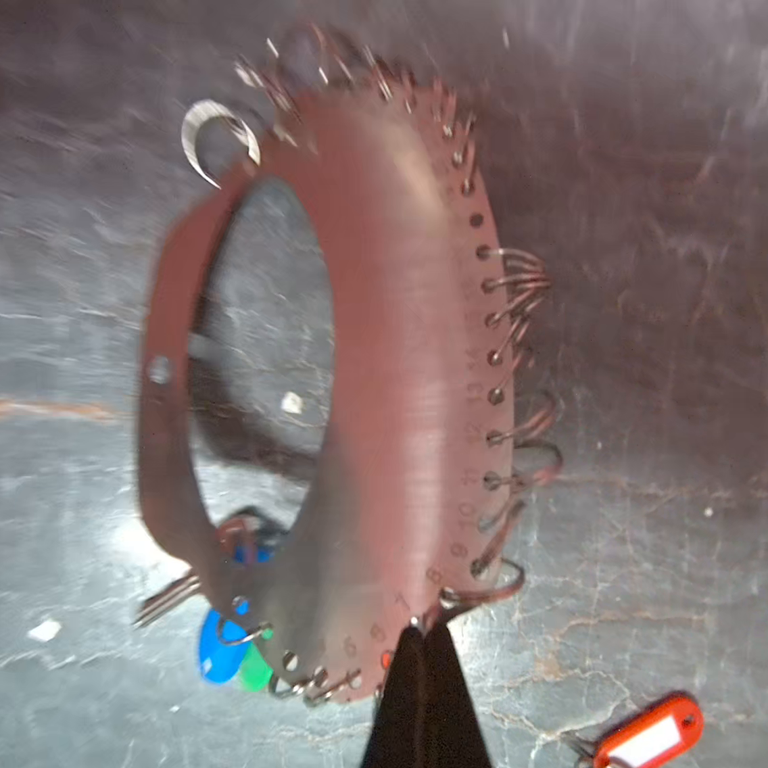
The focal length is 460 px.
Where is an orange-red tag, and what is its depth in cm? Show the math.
Position in the image: (662, 733)
Edges: (615, 763), (699, 710)
Size in the image = √((699 − 615)² + (763 − 710)²) = 99 px
Actual size ≈ 4.0 cm
Depth = focal length × actual size ÷ size in the image = 460 × 4.0 ÷ 99 = 18.6 cm
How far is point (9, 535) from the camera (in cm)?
16.0
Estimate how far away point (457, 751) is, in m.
0.063
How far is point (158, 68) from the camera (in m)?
0.156
